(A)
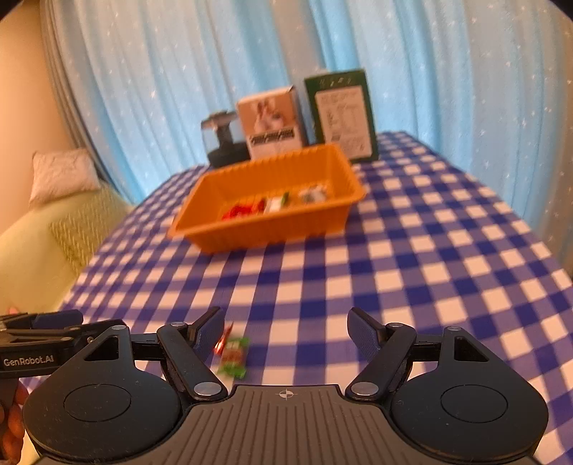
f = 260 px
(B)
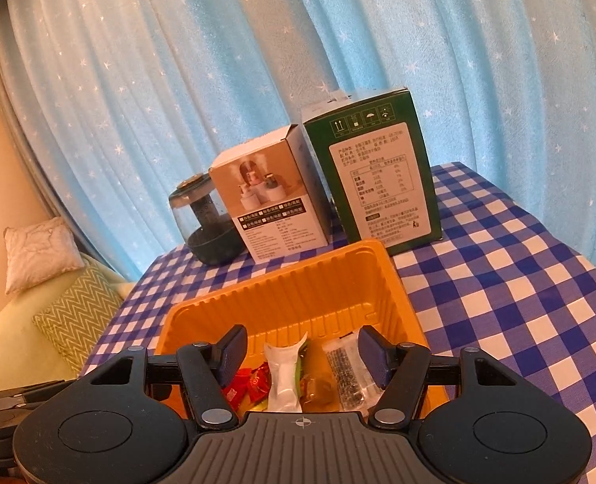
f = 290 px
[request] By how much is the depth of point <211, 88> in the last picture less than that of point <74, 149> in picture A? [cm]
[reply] 61.2 centimeters.
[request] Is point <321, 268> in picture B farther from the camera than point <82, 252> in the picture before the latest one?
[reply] No.
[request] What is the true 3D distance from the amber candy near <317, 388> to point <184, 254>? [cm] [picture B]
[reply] Approximately 53.6 centimeters.
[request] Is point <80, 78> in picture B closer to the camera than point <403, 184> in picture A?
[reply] No.
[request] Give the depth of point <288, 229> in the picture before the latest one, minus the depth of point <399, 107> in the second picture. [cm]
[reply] 7.2 centimeters.
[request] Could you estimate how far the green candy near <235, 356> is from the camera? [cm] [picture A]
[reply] Approximately 23.1 centimeters.
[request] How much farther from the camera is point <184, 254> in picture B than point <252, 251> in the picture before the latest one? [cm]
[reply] 30.0 centimeters.
